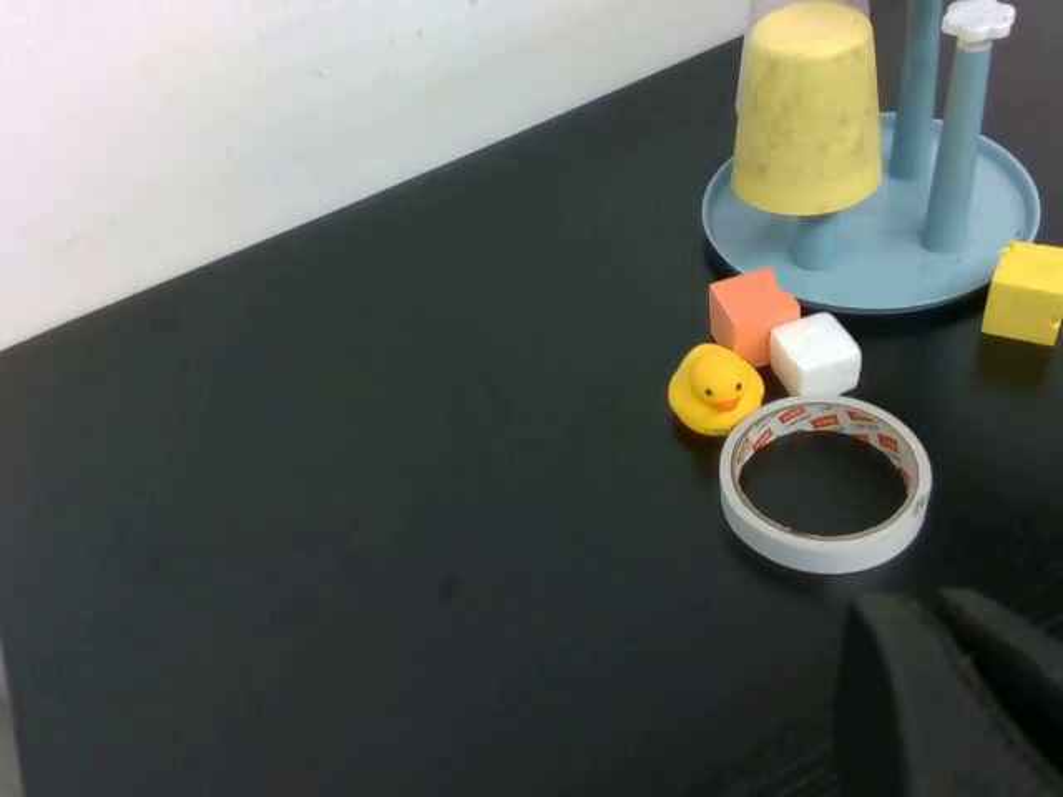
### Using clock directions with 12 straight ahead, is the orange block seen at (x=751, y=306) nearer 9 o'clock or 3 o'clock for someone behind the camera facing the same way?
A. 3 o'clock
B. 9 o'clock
A. 3 o'clock

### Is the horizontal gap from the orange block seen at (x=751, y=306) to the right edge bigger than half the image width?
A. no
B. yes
A. no

